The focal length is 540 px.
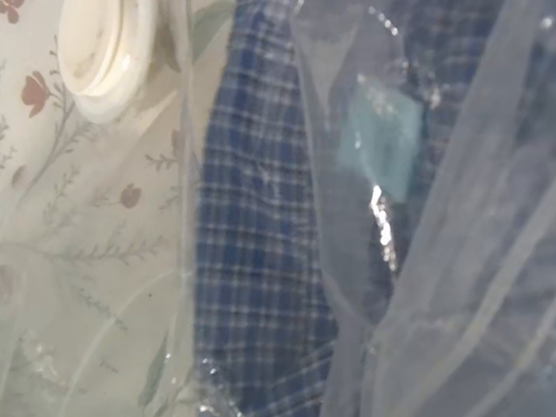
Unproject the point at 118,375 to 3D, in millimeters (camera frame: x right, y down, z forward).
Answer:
(-54, 55, 199)

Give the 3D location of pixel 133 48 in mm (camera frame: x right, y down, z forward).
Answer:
(-45, -49, 185)

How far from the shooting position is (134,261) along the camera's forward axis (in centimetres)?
19.5

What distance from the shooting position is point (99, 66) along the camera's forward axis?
189 millimetres

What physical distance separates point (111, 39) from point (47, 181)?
6.4 centimetres

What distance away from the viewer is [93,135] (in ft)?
0.68

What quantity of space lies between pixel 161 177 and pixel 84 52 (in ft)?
0.16

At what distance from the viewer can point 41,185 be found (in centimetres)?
22.4

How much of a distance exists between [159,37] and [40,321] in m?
0.11

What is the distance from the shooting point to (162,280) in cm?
18.8

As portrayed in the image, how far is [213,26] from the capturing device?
0.577ft

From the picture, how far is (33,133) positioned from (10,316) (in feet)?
0.23

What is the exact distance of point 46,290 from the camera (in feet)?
0.73

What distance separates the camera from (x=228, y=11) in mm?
173

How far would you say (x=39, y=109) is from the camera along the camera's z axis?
0.23 metres

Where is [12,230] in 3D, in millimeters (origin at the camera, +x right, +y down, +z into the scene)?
(-104, 8, 234)
